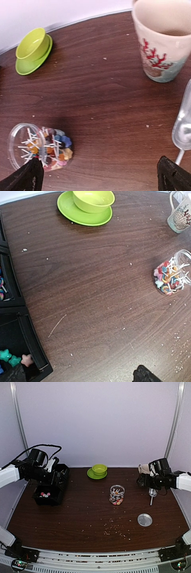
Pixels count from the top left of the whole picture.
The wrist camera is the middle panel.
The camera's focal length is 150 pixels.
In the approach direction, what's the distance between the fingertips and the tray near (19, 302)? Approximately 14.9 cm.
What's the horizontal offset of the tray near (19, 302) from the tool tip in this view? It's 9.8 cm left.
